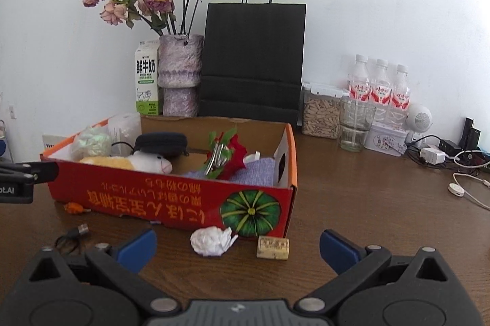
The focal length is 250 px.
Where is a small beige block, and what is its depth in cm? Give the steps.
Location: (273, 248)
Opposite edges: (257, 246), (289, 249)
Apparent size = sqrt((289 - 257)^2 + (249 - 246)^2) = 32 px
Actual size: about 3.2 cm
Distance from the camera = focal length * actual size / apparent size = 250 * 3.2 / 32 = 25.0 cm
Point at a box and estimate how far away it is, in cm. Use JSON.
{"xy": [149, 96], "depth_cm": 69.6}
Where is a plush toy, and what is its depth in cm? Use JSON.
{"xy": [150, 163], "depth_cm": 32.6}
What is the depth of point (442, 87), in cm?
54.1
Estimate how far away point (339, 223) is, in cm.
29.6
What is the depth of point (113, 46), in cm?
75.2
